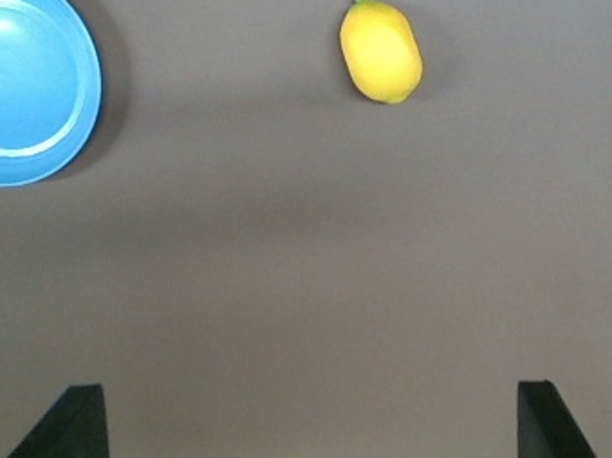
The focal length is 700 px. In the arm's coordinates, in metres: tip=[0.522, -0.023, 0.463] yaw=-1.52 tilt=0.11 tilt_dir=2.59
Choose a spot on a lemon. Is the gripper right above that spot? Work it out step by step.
Lemon: at (381, 53)
Where the gripper would land: (374, 98)
Gap right in the image ≈ 0.007 m
Gap up in the image ≈ 0.046 m
Image right, in the arm's axes = (cos(yaw), sin(yaw)) = (cos(-1.52), sin(-1.52)) = (0.051, -0.999)
Image up, in the arm's axes = (-sin(yaw), cos(yaw)) = (0.999, 0.051)
Move = gap right · image right + gap up · image up = 0.007 · (0.051, -0.999) + 0.046 · (0.999, 0.051) = (0.046, -0.005) m
Goal = tip + move = (0.522, -0.023) + (0.046, -0.005) = (0.568, -0.028) m
Distance to move = √(0.046² + (-0.005)²) = 0.046 m
Lined up (within 0.02 m)? 0.046 ≥ 0.02, so no
